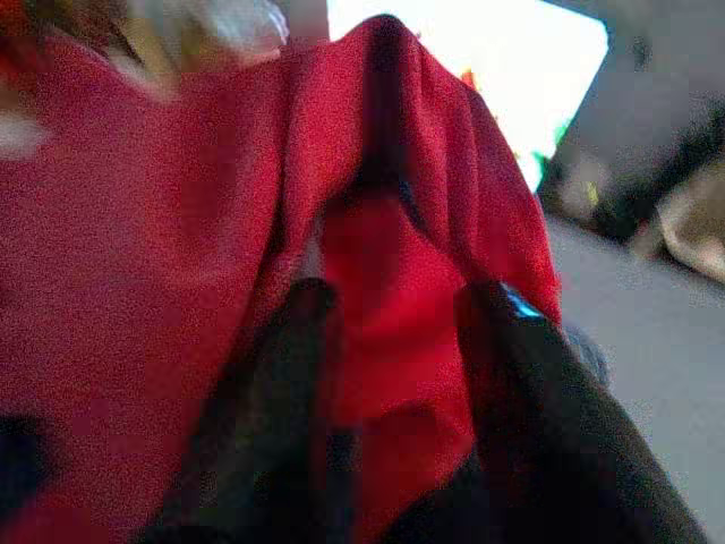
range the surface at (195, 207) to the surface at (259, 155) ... 16 mm
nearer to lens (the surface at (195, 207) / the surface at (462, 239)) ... the surface at (195, 207)
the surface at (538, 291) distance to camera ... 102 mm
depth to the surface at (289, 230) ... 92 mm
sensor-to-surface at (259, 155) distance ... 90 mm
